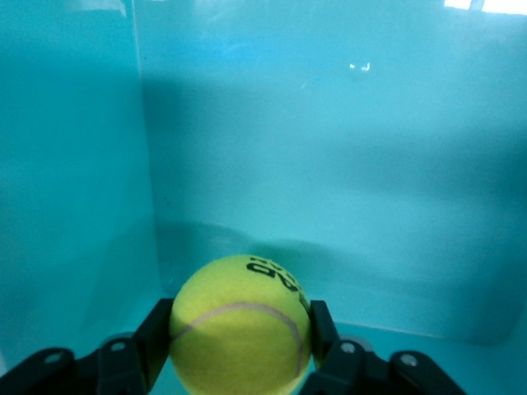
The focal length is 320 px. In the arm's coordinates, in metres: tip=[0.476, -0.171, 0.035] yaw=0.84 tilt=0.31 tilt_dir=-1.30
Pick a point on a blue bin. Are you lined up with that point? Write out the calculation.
Blue bin: at (339, 140)
Where the gripper would land: (258, 271)
Gap right in the image ≈ 0.044 m
Gap up in the image ≈ 0.083 m
Image right, in the arm's axes = (cos(yaw), sin(yaw)) = (cos(0.84), sin(0.84)) = (0.667, 0.745)
Image up, in the arm's axes = (-sin(yaw), cos(yaw)) = (-0.745, 0.667)
Move = gap right × image right + gap up × image up = 0.044 × (0.667, 0.745) + 0.083 × (-0.745, 0.667) = (-0.032, 0.088) m
Goal = tip + move = (0.476, -0.171) + (-0.032, 0.088) = (0.444, -0.083) m
Length of the move = √((-0.032)² + 0.088²) = 0.094 m
Lined up (within 0.02 m)? 0.094 ≥ 0.02, so no
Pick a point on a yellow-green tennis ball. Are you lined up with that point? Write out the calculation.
Yellow-green tennis ball: at (240, 328)
Where the gripper would land: (258, 271)
Gap right in the image ≈ 0.008 m, ignoring height (the point only appears left of the landing spot because of the viewpoint)
Gap up in the image ≈ 0.026 m, ignoring height (the point only appears below the landing spot because of the viewpoint)
Image right, in the arm's axes = (cos(yaw), sin(yaw)) = (cos(0.84), sin(0.84)) = (0.667, 0.745)
Image up, in the arm's axes = (-sin(yaw), cos(yaw)) = (-0.745, 0.667)
Move = gap right × image right + gap up × image up = 0.008 × (0.667, 0.745) + 0.026 × (-0.745, 0.667) = (-0.014, 0.023) m
Goal = tip + move = (0.476, -0.171) + (-0.014, 0.023) = (0.462, -0.148) m
Length of the move = √((-0.014)² + 0.023²) = 0.027 m
Lined up (within 0.02 m)? 0.027 ≥ 0.02, so no
